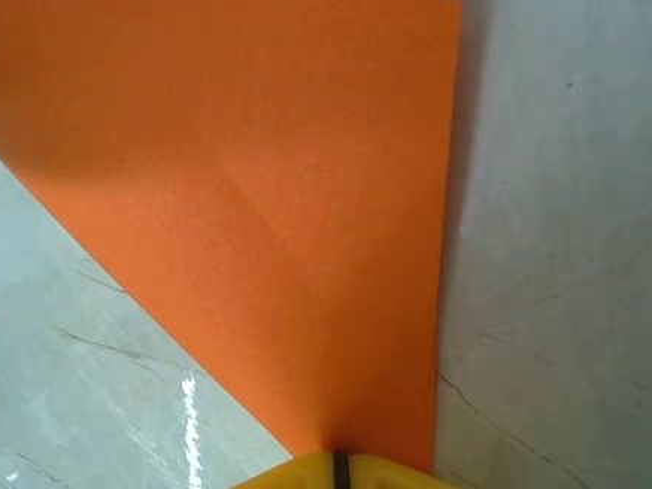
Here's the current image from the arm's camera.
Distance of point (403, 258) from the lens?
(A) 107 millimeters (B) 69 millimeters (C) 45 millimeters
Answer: B
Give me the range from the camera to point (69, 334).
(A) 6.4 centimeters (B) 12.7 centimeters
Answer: B
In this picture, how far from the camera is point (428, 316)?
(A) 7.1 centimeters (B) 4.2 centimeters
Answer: A
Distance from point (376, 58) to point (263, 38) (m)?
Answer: 0.013 meters
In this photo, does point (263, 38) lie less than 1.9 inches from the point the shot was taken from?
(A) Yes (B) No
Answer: B
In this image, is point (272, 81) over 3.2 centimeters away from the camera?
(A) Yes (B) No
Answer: A
